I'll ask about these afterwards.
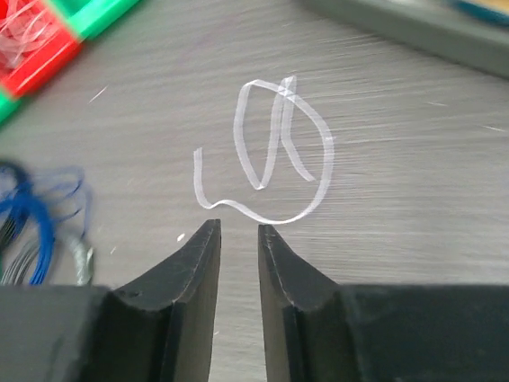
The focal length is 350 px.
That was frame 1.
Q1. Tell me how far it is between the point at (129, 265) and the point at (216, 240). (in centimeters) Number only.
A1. 24.9

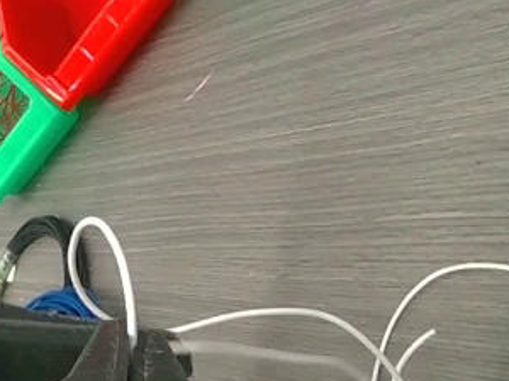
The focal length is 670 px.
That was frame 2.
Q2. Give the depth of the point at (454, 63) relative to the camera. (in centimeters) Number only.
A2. 32.0

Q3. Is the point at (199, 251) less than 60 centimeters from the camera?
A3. Yes.

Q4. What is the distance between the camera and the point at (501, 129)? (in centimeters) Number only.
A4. 29.3

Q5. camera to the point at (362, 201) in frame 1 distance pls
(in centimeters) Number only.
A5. 30.3

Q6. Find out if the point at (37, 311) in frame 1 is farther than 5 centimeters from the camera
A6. No.

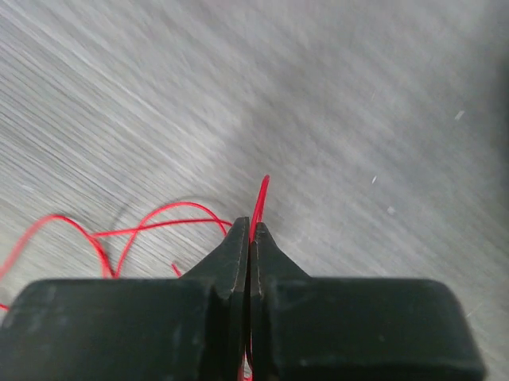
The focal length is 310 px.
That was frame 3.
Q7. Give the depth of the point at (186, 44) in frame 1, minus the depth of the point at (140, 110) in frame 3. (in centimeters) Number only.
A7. 25.9

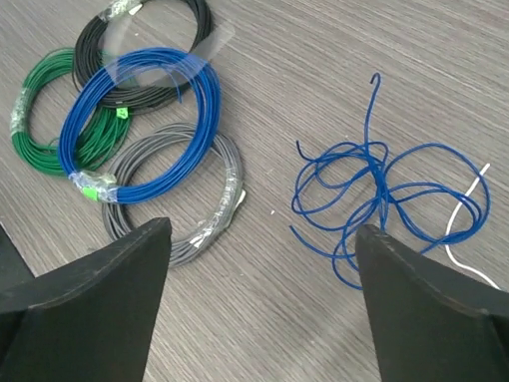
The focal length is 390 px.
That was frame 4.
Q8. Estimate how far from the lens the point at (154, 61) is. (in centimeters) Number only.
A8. 33.7

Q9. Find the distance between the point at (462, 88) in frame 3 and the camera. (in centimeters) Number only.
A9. 16.8

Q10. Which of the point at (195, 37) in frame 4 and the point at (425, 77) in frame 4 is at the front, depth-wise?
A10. point at (425, 77) in frame 4

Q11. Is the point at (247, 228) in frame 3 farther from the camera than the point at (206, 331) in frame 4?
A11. No.

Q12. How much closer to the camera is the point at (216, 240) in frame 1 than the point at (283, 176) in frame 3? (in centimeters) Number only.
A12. 4.0

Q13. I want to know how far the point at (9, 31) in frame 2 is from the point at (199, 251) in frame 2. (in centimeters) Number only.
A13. 25.1

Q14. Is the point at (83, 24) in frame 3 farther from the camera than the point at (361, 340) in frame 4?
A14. No.

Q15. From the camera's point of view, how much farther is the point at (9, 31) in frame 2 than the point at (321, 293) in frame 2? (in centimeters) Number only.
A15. 18.3

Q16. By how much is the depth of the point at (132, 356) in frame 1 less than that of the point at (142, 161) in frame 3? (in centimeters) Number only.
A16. 12.7

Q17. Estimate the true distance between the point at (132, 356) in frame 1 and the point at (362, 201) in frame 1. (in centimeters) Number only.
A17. 27.8

